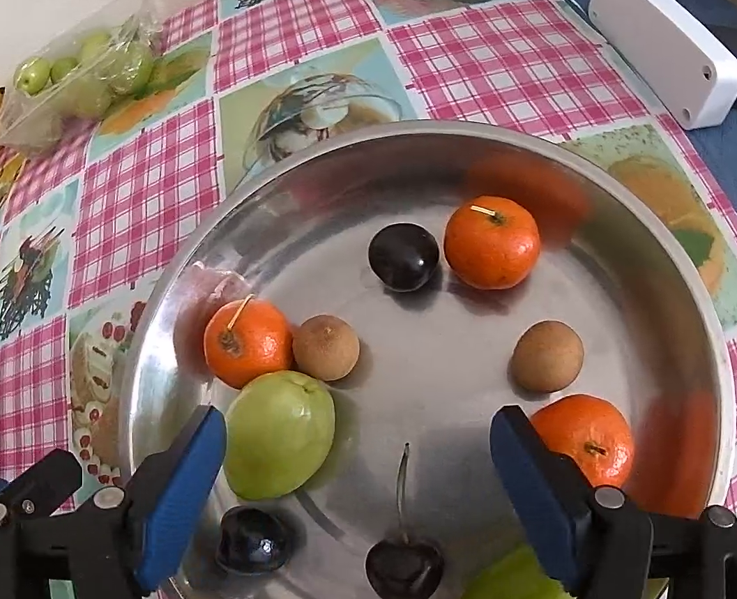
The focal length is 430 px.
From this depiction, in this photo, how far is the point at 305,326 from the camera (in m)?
0.16

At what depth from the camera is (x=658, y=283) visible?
129 mm

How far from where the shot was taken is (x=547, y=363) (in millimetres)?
133

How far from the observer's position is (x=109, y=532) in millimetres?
58

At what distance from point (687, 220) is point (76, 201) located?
380 mm

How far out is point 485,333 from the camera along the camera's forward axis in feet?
0.53

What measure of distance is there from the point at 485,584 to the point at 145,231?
0.801 feet

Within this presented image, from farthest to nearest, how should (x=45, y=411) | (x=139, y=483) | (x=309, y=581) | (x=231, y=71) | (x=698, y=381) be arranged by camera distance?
1. (x=231, y=71)
2. (x=45, y=411)
3. (x=309, y=581)
4. (x=698, y=381)
5. (x=139, y=483)

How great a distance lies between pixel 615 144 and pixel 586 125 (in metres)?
0.02

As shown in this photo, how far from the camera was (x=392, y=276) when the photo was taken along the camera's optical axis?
16.2 centimetres

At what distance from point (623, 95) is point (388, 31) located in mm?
151

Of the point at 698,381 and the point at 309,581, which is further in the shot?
the point at 309,581

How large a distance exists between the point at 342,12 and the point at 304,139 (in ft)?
0.42

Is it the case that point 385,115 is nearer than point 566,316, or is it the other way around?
point 566,316

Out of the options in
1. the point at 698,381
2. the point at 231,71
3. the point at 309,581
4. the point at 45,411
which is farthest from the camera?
the point at 231,71

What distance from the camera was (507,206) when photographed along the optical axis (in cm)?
14.9

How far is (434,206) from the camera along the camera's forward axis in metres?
0.18

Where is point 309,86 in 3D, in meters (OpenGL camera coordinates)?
(-0.035, 0.129, -0.234)

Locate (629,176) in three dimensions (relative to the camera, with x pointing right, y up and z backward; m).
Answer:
(0.125, 0.058, -0.170)

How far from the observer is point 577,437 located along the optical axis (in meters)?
0.11

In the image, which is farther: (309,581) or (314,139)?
(314,139)

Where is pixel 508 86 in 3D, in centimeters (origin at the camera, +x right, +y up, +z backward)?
(7.7, 11.5, -20.3)

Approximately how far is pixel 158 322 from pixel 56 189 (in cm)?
21.8
